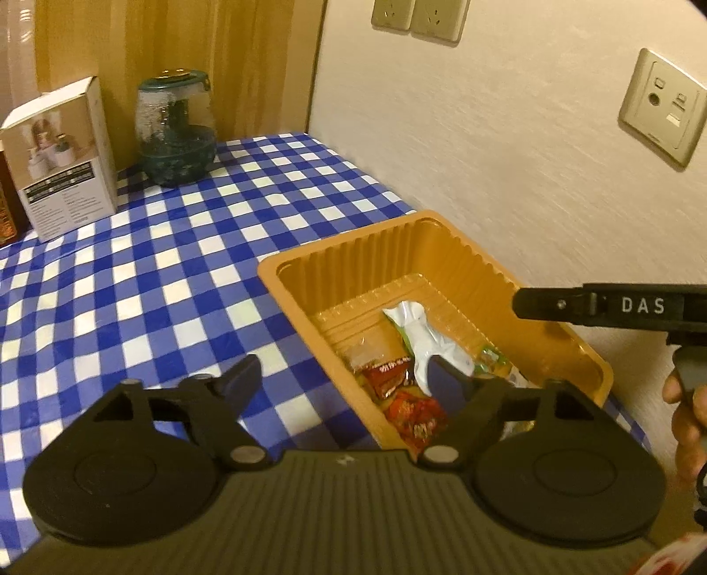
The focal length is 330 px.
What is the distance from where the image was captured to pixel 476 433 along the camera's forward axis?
6.5 centimetres

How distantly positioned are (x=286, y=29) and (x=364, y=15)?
5.69 inches

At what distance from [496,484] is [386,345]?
250mm

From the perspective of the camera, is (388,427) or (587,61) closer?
(388,427)

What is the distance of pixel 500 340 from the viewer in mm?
304

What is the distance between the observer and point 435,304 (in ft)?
1.111

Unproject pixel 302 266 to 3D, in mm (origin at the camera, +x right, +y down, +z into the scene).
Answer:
(-35, -11, 272)

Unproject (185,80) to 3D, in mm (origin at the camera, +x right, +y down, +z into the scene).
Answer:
(-210, -262, 339)

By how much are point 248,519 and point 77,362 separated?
295mm

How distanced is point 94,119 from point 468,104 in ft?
1.531

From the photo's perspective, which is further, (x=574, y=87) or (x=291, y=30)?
(x=291, y=30)

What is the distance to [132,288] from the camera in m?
0.293

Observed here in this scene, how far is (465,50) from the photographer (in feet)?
1.007

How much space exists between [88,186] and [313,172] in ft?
1.124

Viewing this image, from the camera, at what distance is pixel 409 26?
346 millimetres

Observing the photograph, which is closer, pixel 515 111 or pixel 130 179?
pixel 515 111

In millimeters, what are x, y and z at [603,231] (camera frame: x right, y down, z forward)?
(263, -48, 255)

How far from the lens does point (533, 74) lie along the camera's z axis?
255 mm

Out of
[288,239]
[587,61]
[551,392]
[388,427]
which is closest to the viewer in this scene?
[551,392]

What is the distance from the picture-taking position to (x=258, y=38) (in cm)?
43.7

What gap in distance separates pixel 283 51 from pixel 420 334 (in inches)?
20.88

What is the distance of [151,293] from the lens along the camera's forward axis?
294 millimetres

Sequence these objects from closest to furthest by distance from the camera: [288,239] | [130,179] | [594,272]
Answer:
[594,272], [288,239], [130,179]
